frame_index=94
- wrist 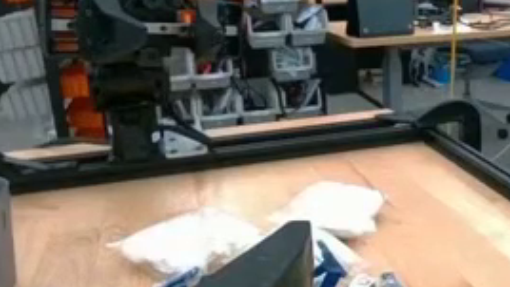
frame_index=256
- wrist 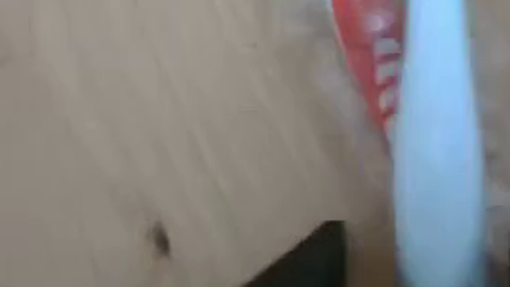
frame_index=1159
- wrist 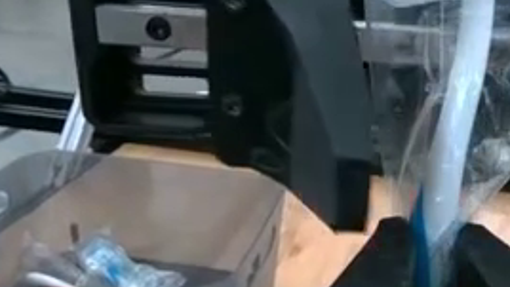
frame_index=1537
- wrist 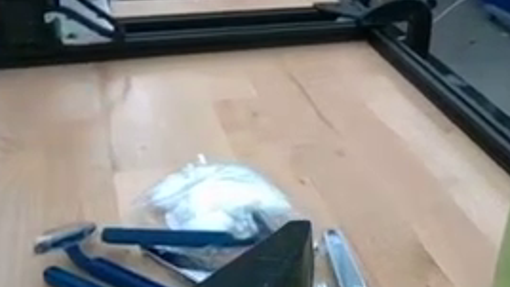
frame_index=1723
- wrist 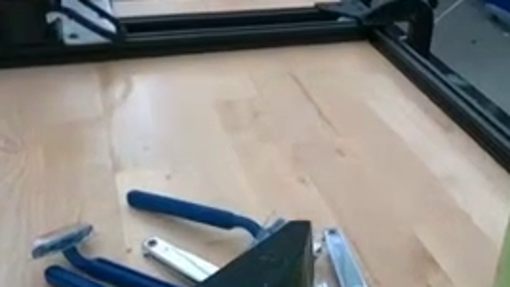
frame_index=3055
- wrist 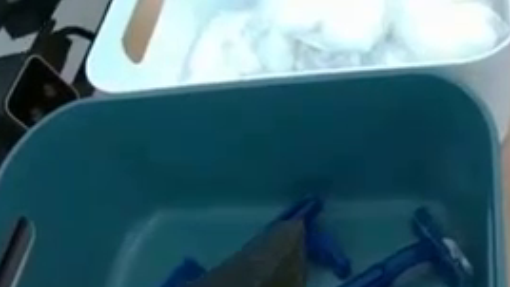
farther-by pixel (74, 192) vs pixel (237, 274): 21.6 centimetres
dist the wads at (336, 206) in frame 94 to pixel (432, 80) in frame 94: 339.4 centimetres
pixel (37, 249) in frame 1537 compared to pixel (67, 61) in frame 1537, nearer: pixel (37, 249) in frame 1537
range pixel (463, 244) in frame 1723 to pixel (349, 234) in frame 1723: 7.9 centimetres
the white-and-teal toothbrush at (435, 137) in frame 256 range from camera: 9.0 centimetres
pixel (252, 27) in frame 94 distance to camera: 232.0 centimetres
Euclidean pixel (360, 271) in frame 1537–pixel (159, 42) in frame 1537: 38.0 centimetres
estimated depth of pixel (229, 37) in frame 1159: 13.9 centimetres
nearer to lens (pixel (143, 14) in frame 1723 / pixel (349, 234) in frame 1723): pixel (349, 234) in frame 1723
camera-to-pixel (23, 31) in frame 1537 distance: 63.6 centimetres
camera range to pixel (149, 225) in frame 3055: 32.7 centimetres
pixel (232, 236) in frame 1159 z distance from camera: 48.1 centimetres
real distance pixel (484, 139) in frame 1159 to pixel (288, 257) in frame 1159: 40.1 centimetres
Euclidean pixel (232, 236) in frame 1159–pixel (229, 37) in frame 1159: 35.5 centimetres
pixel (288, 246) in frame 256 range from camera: 11.0 centimetres
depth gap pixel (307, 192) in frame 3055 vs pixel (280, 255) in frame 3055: 20.7 centimetres
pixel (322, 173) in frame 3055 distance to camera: 28.3 centimetres
